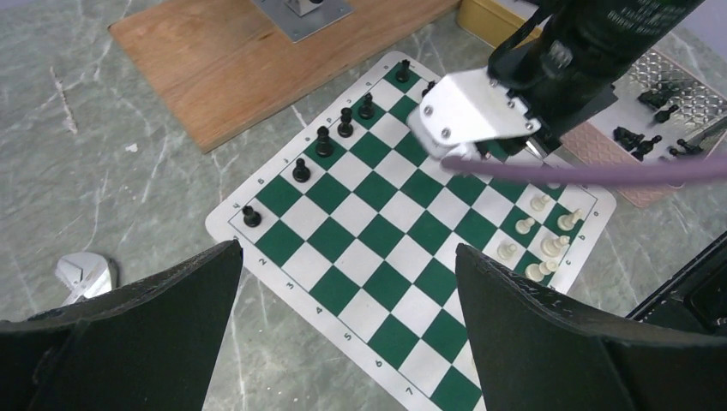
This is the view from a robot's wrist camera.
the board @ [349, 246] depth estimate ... 382 mm
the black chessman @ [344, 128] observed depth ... 425 mm
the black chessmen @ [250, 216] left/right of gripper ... Left
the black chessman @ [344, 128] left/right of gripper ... Left
